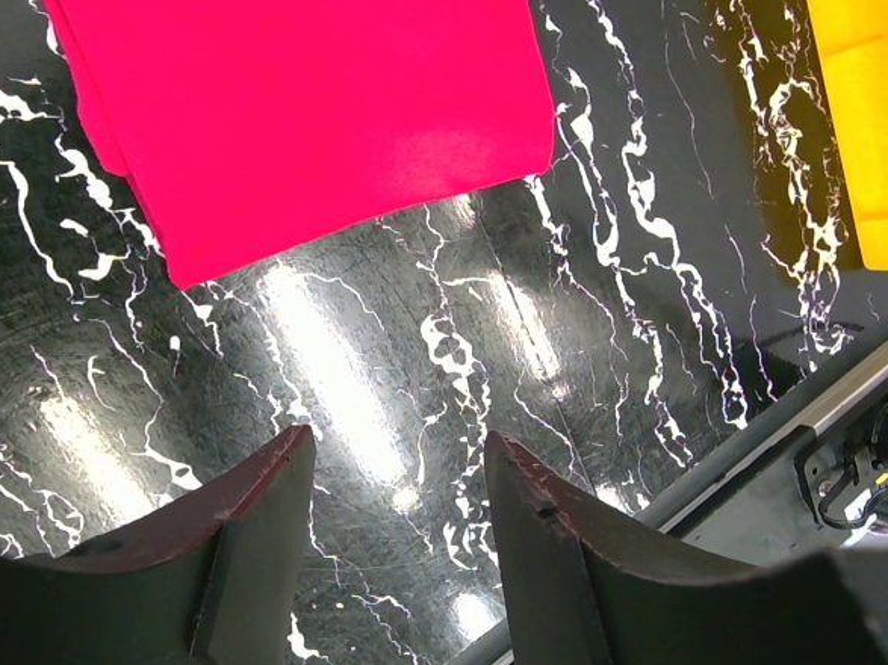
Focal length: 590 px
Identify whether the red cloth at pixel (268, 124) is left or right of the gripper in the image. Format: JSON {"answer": "left"}
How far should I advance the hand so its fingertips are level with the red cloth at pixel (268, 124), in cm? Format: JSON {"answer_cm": 18.1}
